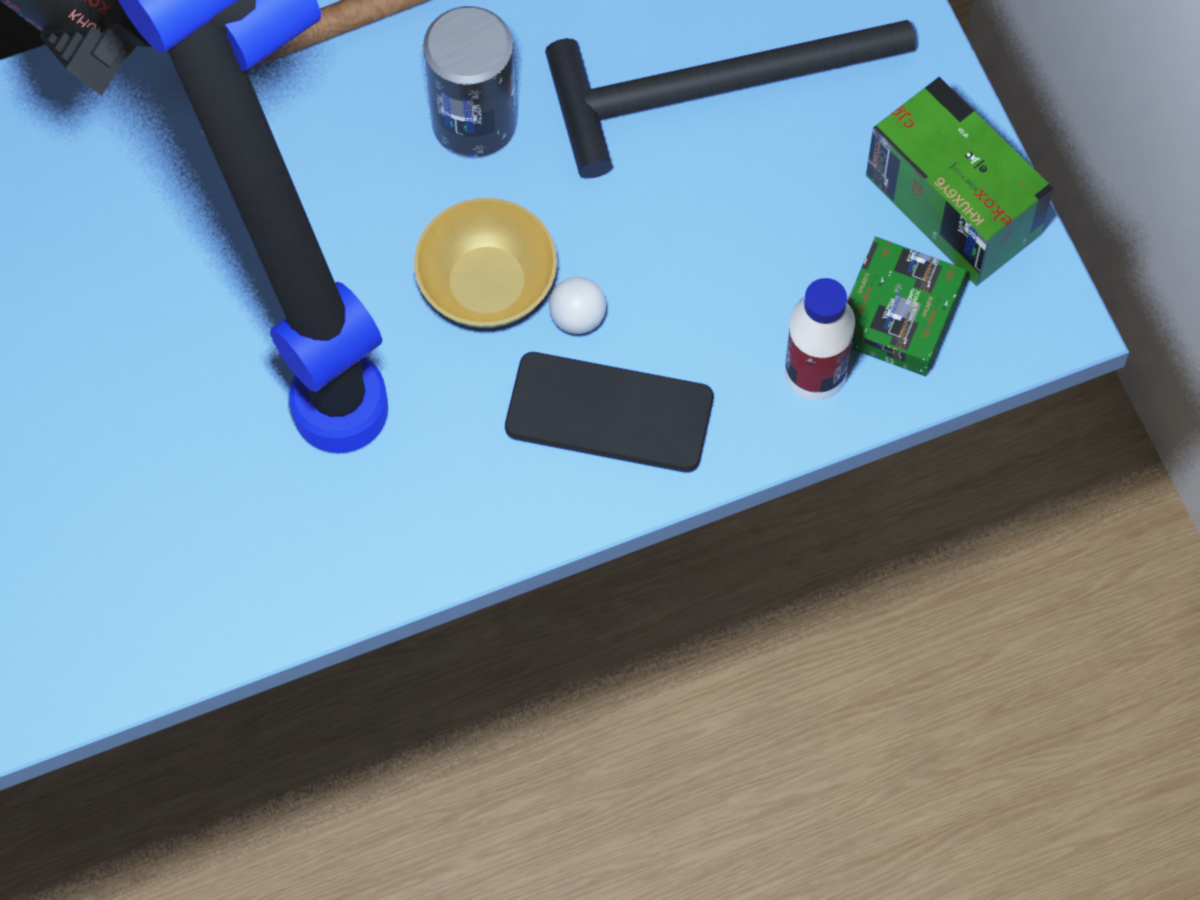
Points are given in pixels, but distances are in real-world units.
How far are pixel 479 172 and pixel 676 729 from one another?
676 mm

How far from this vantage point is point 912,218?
240.6cm

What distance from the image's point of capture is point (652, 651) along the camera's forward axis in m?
2.92

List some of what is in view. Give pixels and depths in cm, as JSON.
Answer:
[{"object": "box", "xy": [903, 304], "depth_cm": 235.5}, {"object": "bottle", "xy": [819, 341], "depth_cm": 226.7}]

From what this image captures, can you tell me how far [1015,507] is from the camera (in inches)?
117.22

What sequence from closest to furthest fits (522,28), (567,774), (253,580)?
(253,580)
(522,28)
(567,774)

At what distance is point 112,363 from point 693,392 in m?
0.43

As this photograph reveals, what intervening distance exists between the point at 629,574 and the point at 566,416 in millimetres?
629

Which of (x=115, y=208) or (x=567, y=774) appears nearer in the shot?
(x=115, y=208)

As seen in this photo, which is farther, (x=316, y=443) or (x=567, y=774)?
(x=567, y=774)

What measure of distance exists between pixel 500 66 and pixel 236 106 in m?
0.35

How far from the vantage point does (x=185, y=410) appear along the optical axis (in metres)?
2.35

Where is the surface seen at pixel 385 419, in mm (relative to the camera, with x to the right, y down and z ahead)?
(-158, -22, 2342)

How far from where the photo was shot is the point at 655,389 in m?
2.35

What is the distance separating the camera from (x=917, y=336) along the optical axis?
7.691 ft

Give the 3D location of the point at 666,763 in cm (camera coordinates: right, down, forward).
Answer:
(6.0, 28.4, 288.0)

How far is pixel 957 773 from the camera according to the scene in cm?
287.5

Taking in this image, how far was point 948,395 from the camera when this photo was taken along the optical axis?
92.75 inches
